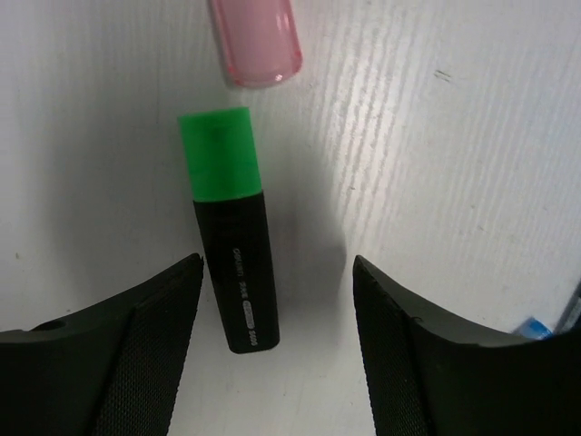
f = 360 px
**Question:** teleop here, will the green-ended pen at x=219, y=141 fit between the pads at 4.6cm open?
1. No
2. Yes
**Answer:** 2

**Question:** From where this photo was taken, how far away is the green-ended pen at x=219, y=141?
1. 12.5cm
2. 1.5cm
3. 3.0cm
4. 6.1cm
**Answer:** 1

